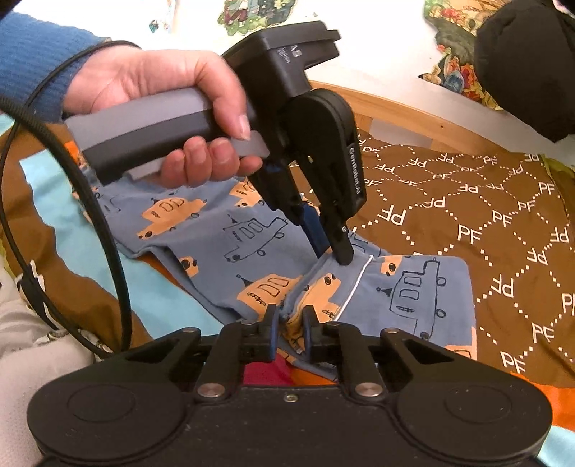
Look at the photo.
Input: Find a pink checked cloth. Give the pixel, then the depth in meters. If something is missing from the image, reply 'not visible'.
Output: not visible
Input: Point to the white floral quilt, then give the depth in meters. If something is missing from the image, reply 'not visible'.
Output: not visible
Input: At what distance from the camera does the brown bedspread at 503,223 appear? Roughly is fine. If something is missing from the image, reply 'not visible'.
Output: 0.27 meters.
